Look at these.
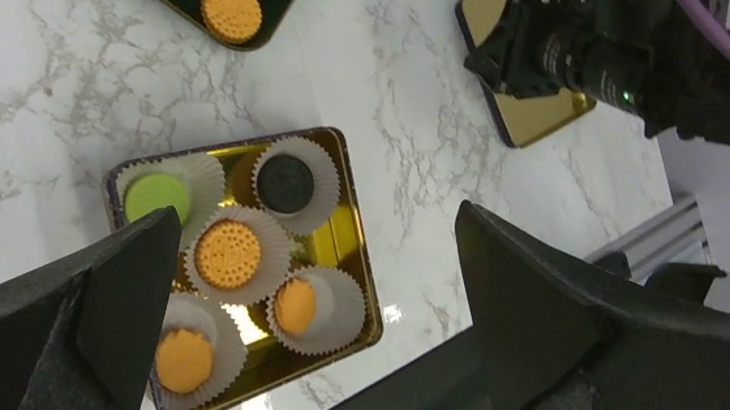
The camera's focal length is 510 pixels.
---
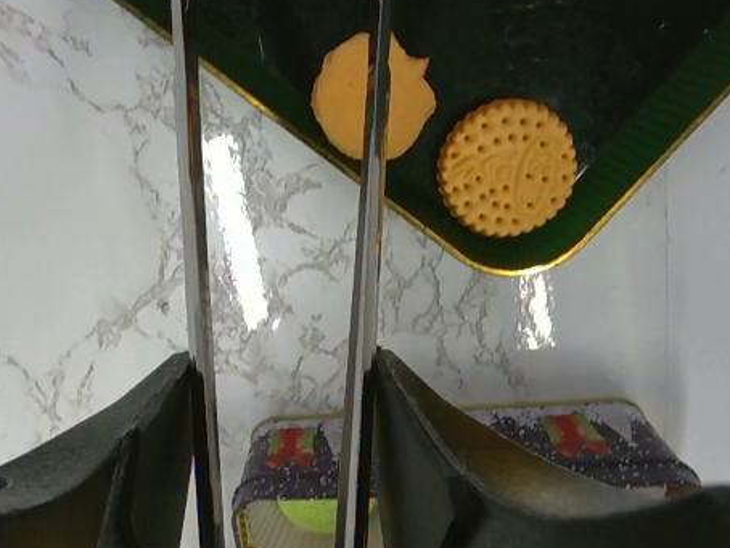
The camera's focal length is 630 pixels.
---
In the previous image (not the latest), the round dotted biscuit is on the left.
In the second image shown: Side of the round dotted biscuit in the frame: right.
